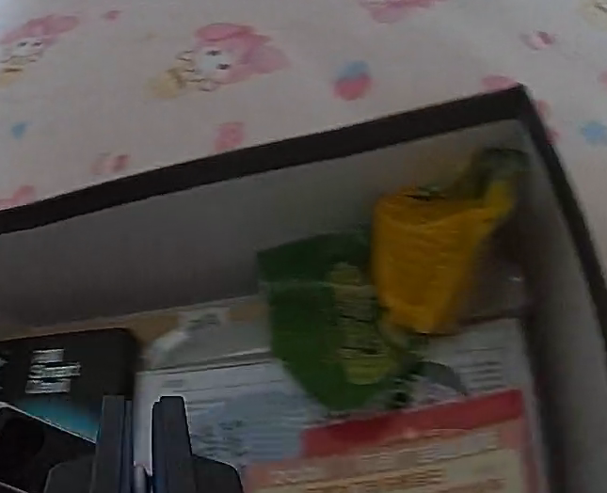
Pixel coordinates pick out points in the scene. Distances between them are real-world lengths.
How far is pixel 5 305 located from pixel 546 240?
0.275m

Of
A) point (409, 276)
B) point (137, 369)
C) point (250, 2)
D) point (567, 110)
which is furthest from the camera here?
point (250, 2)

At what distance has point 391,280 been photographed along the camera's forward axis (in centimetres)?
21.9

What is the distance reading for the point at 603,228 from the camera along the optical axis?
0.864 feet

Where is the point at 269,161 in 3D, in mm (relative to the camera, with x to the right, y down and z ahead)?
(-13, -33, 222)

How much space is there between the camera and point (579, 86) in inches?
12.67

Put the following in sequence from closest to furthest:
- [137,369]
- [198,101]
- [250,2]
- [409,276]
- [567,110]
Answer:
[409,276], [137,369], [567,110], [198,101], [250,2]

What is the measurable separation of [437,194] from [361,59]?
174 millimetres

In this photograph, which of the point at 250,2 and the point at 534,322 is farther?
the point at 250,2

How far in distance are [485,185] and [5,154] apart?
13.50 inches

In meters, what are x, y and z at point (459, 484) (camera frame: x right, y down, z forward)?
(0.060, 0.082, 0.192)

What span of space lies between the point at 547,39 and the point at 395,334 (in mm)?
256

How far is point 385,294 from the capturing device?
22.1 cm

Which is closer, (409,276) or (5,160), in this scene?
(409,276)

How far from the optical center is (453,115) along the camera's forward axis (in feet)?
0.692

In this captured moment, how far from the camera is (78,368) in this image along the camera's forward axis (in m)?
0.254

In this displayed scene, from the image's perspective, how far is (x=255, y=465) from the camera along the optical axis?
0.218 metres

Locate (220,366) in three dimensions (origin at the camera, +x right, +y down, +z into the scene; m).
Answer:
(-0.035, 0.052, 0.249)

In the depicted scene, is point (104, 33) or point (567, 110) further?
point (104, 33)

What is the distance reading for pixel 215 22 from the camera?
0.431 meters

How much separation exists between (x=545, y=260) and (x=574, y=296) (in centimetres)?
3.1

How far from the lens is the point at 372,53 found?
37.8 cm

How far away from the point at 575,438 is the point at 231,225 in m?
0.167
